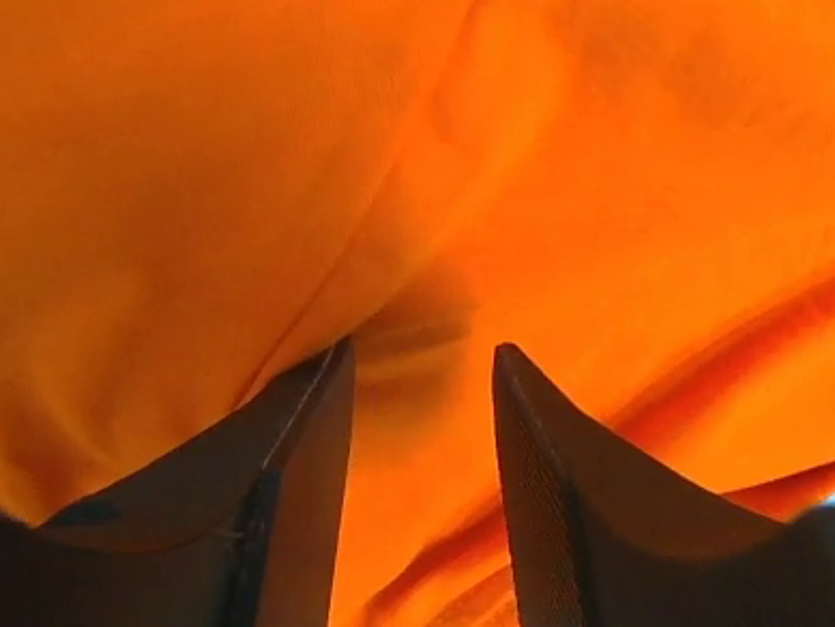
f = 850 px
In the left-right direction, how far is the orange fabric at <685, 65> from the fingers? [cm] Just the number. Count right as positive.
4.2
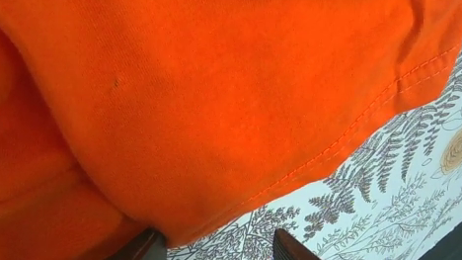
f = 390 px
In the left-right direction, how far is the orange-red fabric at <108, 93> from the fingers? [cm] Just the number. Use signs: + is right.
-2.7
